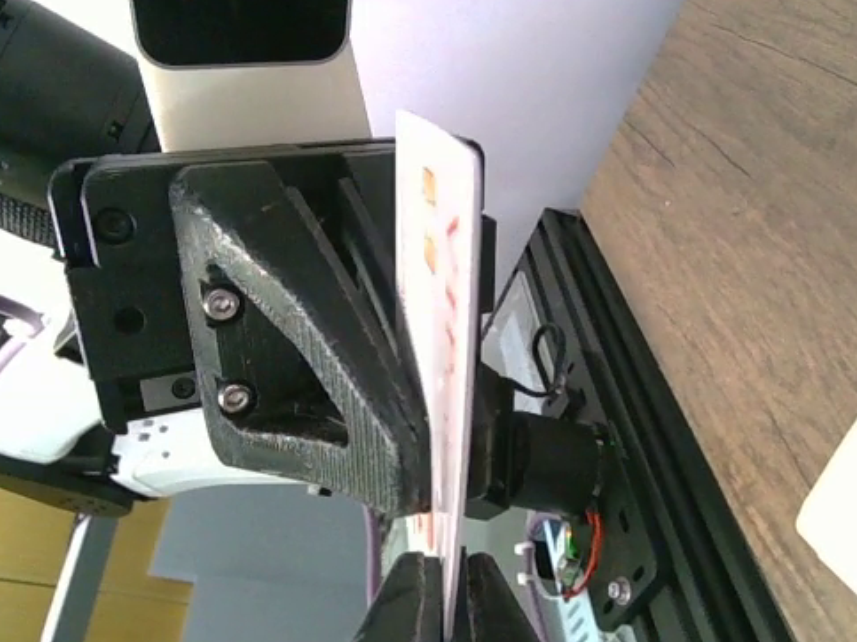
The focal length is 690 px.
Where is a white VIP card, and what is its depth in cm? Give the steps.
Location: (435, 165)
Edge pixels: (440, 128), (440, 557)
Size in the image = 557 − 128 = 429 px
Real size ≈ 5.4 cm
Depth = focal length × real size / size in the image = 690 × 5.4 / 429 = 8.7 cm
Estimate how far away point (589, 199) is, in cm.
59.2
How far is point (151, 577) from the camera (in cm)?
349.7
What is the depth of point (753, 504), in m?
0.333
